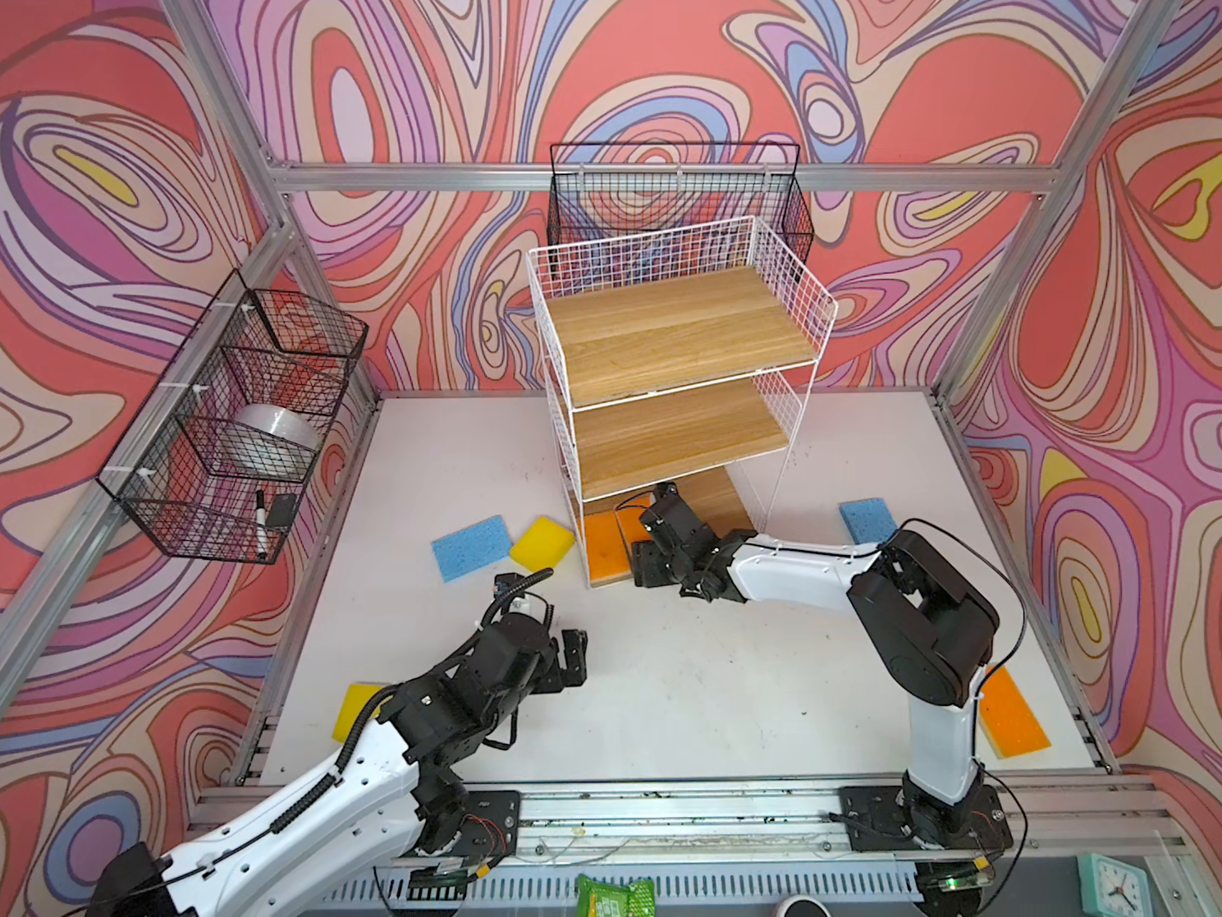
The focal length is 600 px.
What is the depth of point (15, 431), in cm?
54.6
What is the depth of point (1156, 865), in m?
0.724
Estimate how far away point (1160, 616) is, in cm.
76.6
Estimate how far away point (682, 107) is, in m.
0.883
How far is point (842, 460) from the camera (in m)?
1.135
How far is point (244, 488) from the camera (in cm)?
76.2
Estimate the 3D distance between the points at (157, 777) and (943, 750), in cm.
86.5
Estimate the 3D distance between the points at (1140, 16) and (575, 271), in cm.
80.2
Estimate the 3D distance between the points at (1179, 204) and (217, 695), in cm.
138.2
